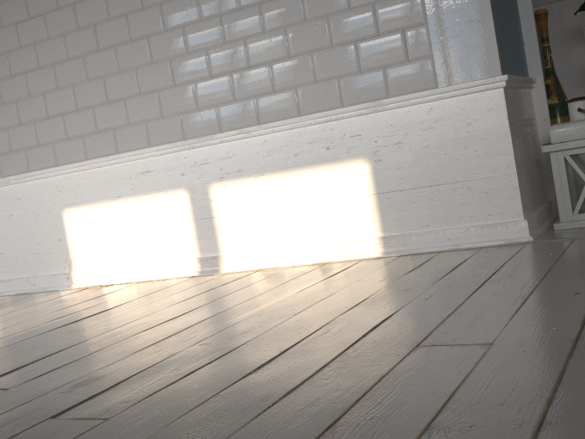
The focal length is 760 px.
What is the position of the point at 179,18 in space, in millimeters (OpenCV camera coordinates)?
(-484, -859, 3236)

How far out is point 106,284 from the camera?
362cm

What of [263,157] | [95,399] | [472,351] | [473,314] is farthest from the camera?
[263,157]

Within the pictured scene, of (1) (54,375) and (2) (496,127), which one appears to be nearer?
(1) (54,375)

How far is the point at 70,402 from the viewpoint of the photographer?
161 cm

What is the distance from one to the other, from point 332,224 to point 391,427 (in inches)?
76.8

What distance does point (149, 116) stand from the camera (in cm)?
338

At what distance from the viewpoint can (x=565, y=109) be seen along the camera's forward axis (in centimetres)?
483

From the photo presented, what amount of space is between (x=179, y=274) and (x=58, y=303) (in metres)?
0.53

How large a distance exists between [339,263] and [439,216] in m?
0.43

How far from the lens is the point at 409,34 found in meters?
2.79

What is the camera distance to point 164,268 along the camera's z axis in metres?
3.48

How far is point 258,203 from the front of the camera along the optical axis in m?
3.22

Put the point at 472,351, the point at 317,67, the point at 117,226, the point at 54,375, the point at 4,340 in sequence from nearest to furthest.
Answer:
1. the point at 472,351
2. the point at 54,375
3. the point at 4,340
4. the point at 317,67
5. the point at 117,226

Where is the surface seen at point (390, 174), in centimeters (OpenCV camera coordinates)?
(38, -17, 293)

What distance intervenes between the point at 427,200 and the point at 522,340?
4.70 ft

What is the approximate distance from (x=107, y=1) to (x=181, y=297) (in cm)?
146

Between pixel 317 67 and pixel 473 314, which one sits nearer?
pixel 473 314

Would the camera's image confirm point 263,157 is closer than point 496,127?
No

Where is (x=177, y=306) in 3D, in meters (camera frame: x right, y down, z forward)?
(-0.40, 0.30, 2.63)

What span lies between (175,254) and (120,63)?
90 centimetres

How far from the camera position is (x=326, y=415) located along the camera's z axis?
1.25m

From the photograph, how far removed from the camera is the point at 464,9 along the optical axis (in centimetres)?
269
